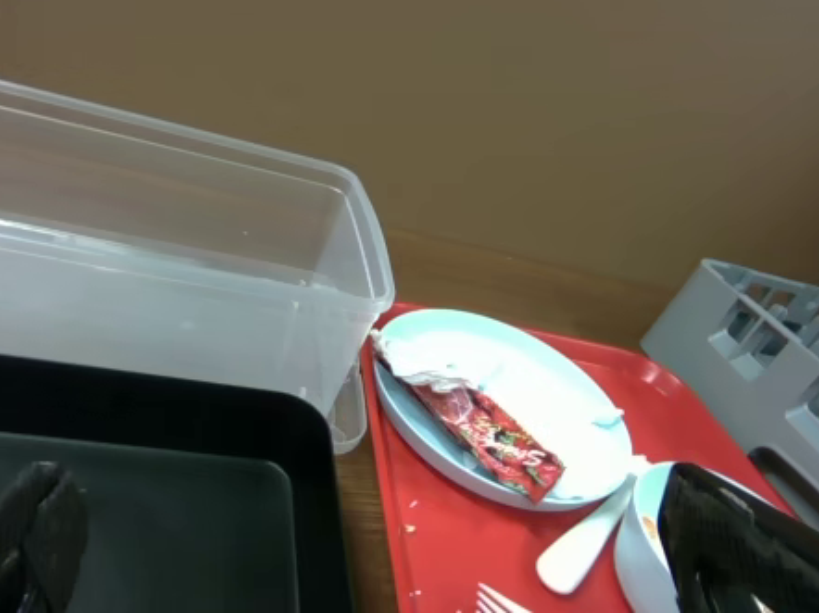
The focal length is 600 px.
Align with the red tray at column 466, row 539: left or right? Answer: right
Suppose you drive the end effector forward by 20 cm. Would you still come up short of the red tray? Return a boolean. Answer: false
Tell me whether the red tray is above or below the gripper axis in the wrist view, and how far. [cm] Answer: down: 18.9 cm
